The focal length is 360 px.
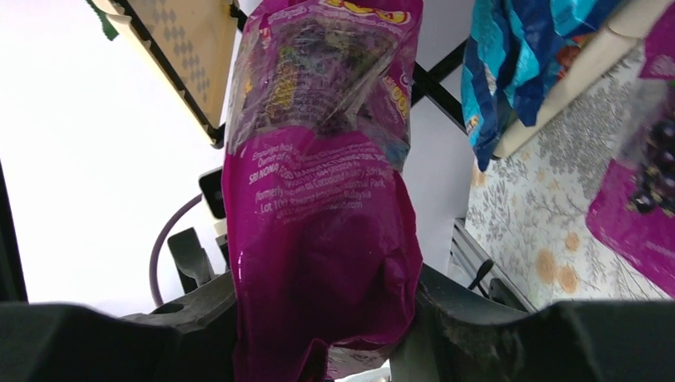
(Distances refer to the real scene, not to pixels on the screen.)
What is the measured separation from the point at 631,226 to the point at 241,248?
0.231 meters

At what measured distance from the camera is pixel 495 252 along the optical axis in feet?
1.744

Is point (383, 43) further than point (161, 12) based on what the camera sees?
No

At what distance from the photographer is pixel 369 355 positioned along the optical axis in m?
0.097

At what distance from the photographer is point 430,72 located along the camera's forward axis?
551 millimetres

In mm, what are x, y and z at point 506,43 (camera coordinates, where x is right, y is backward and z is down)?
(162, -347, -141)

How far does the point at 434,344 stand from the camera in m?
0.062

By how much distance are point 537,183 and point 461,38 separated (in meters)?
0.289

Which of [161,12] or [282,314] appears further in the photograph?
[161,12]

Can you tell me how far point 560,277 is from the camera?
0.376m

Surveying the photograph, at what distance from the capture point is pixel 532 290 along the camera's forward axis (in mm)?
428

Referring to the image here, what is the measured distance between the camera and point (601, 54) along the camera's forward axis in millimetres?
302

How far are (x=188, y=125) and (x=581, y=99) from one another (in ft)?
1.904

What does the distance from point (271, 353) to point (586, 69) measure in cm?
36.4

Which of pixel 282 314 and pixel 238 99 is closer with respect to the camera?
pixel 282 314

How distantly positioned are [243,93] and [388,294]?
0.071 m

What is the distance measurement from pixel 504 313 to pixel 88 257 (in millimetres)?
865

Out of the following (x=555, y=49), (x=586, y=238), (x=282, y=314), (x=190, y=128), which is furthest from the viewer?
(x=190, y=128)

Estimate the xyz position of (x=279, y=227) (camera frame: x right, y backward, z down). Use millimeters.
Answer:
(-13, -83, 8)

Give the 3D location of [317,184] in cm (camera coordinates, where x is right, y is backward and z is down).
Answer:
(-0.5, -8.7, -0.2)

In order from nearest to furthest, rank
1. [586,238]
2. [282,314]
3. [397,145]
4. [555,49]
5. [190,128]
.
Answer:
1. [282,314]
2. [397,145]
3. [555,49]
4. [586,238]
5. [190,128]

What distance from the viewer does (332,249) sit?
8.5 cm

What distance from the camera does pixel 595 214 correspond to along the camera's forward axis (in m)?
0.239
